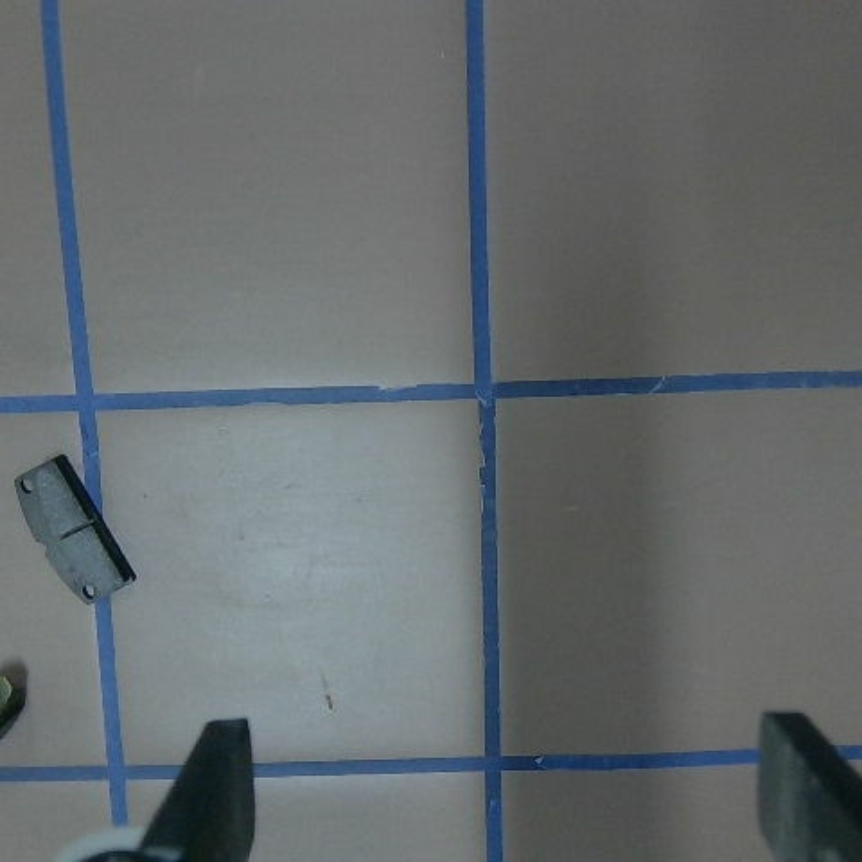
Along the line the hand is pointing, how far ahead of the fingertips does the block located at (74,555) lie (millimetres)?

340

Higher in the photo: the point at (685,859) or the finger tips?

the finger tips

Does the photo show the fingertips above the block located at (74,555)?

no

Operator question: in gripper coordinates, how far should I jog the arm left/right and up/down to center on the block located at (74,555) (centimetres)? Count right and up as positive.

[-23.5, -5.5]

